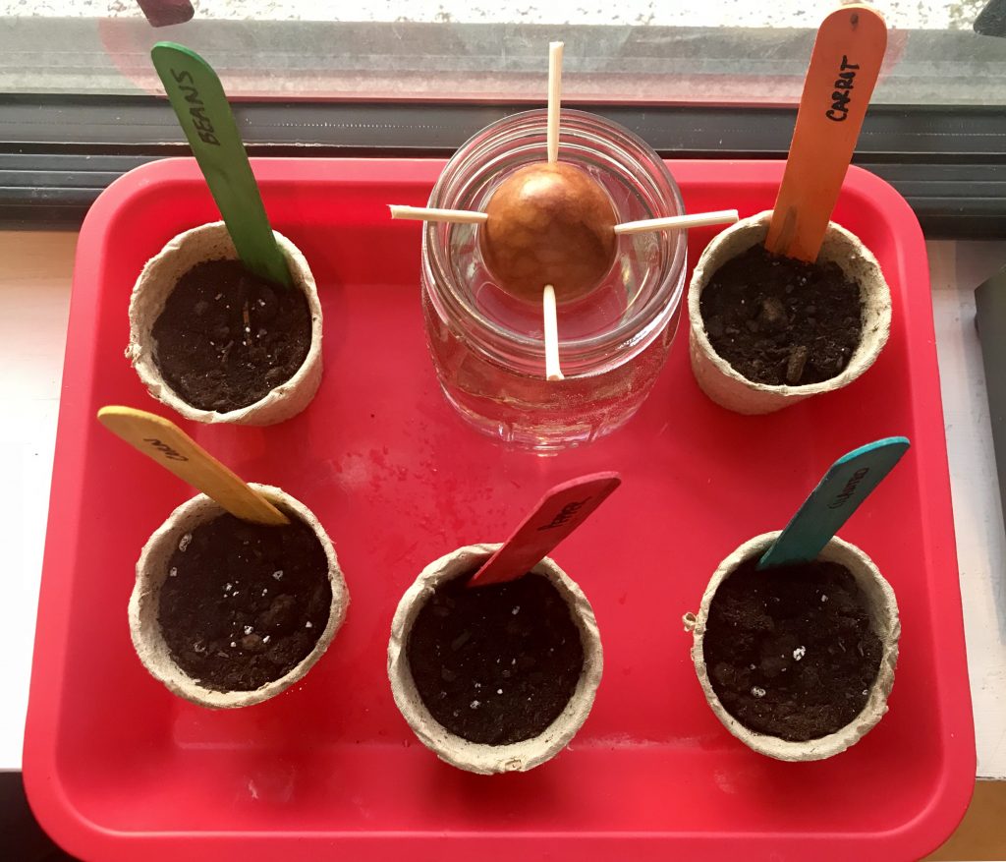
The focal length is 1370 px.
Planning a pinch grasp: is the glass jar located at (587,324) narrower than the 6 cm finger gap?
No

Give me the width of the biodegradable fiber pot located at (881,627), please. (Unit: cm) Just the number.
6.9

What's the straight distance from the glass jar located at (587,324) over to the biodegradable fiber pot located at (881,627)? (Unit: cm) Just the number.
13.6

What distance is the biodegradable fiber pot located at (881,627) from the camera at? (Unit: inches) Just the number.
17.3

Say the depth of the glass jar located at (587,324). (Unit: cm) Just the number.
44.4

